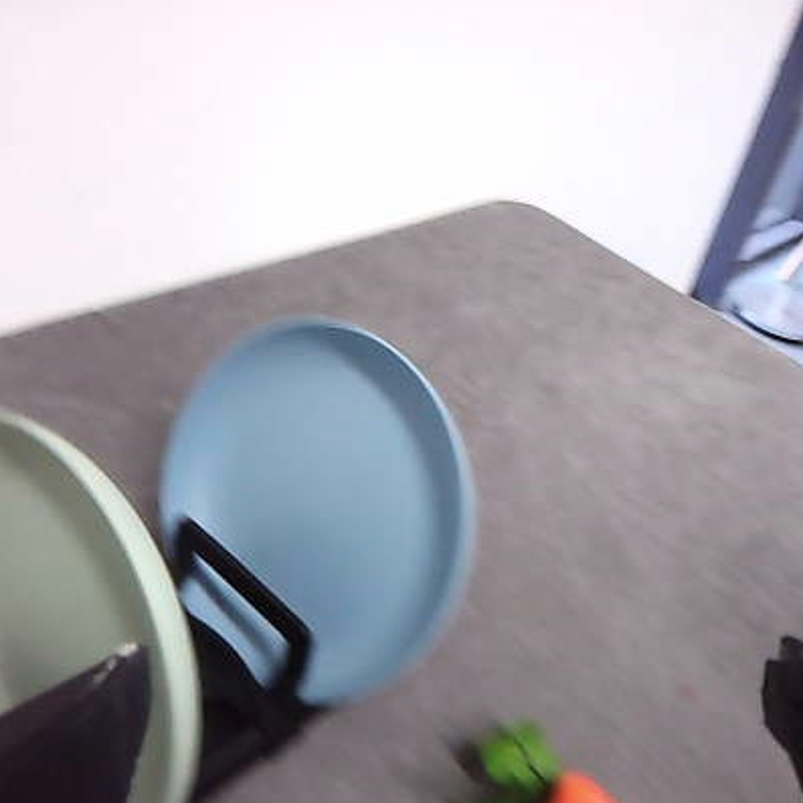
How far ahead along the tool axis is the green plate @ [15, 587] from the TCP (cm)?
28.2 cm
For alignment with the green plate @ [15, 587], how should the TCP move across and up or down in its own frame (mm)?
left 211 mm and down 124 mm
